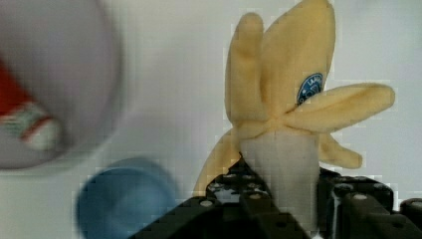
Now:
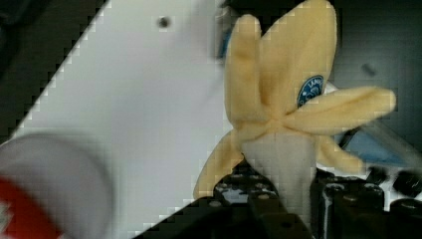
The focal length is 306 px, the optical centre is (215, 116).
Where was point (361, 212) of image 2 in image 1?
on the gripper
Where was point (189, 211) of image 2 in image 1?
on the gripper
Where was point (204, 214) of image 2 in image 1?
on the gripper
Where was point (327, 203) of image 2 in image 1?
on the gripper
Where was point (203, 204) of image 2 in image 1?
on the gripper
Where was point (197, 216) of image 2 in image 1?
on the gripper
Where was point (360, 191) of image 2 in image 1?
on the gripper
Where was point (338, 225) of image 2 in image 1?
on the gripper
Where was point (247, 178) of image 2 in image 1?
on the gripper
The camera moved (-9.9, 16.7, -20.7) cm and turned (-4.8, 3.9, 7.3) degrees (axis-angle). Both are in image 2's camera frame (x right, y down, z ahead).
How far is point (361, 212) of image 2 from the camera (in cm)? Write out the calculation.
Match in image 1: it moves with the camera, so can't triangulate
Estimated depth ~ 10.5 cm
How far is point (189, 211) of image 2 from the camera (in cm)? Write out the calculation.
Match in image 1: it moves with the camera, so can't triangulate
Estimated depth ~ 10.3 cm
